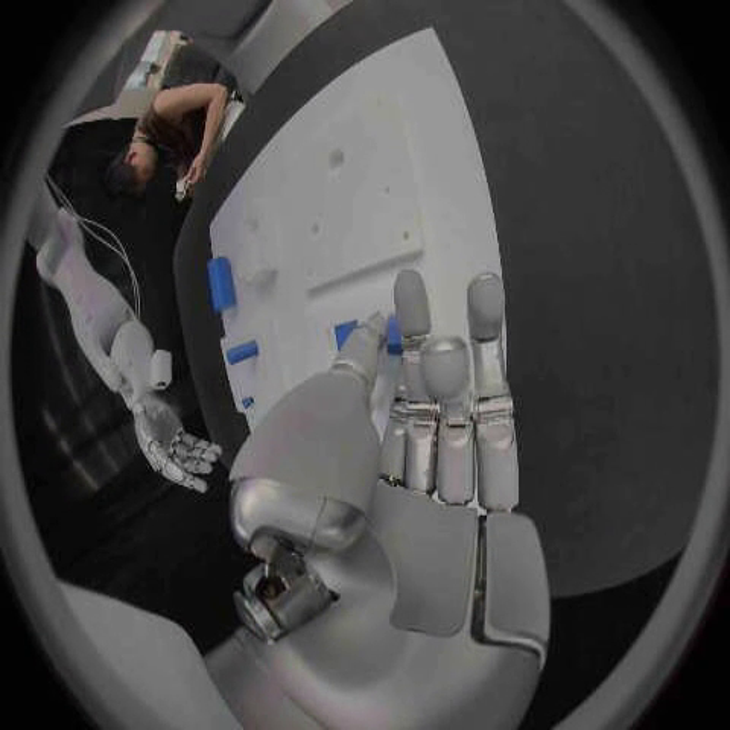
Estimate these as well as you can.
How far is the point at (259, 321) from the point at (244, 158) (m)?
Estimated: 0.199 m.
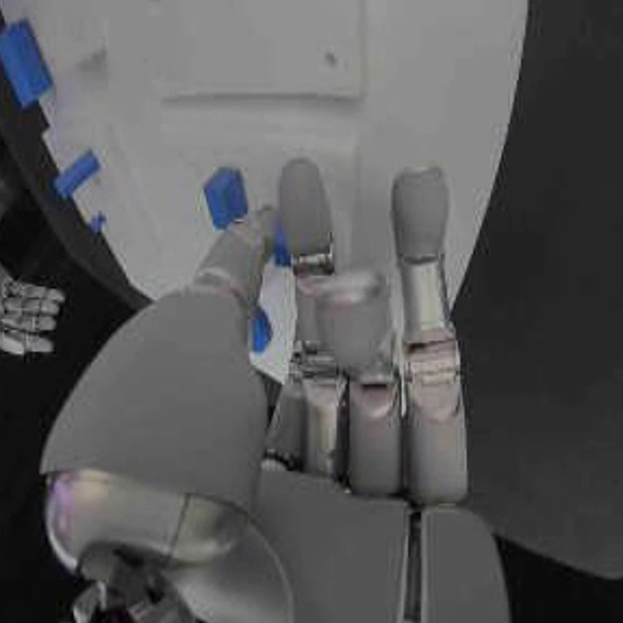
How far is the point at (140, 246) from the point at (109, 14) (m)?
Estimated: 0.205 m.
